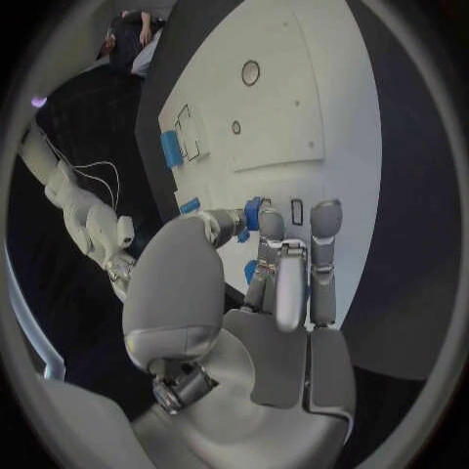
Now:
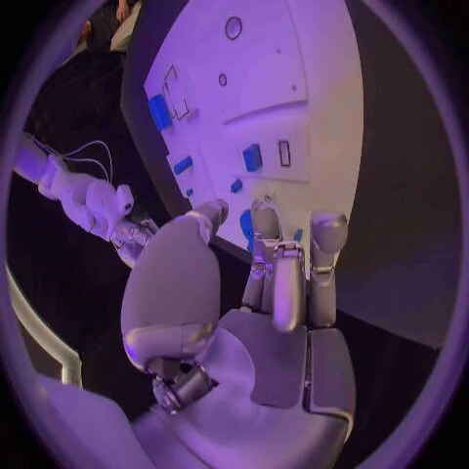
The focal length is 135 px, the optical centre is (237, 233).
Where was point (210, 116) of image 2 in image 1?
[221, 163]
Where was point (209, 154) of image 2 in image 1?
[218, 201]
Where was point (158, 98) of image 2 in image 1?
[171, 134]
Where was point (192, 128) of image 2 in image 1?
[202, 171]
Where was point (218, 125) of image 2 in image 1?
[229, 173]
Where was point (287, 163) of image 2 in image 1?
[299, 222]
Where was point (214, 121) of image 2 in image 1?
[225, 169]
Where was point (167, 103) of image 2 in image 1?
[179, 141]
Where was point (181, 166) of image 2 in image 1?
[188, 207]
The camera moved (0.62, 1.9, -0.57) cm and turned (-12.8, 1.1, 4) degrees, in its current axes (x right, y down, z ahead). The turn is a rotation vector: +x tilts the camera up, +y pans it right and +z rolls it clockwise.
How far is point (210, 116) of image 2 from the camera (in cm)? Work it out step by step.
In image 1: (221, 163)
Lens distortion: too large to triangulate
Estimated depth ≈ 16.4 cm
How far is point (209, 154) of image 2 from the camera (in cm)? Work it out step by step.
In image 1: (218, 201)
Lens distortion: too large to triangulate
Estimated depth ≈ 21.3 cm
